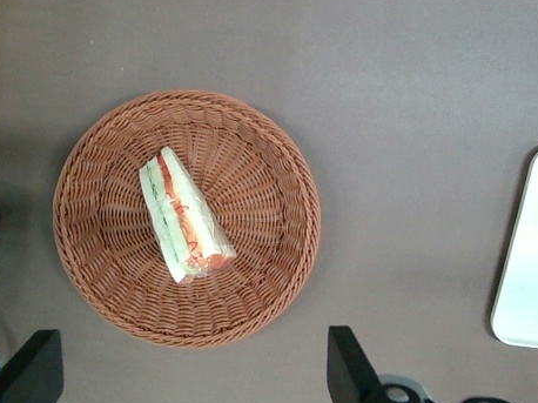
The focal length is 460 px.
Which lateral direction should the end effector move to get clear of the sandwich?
Right
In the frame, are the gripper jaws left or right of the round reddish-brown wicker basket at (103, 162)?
Right
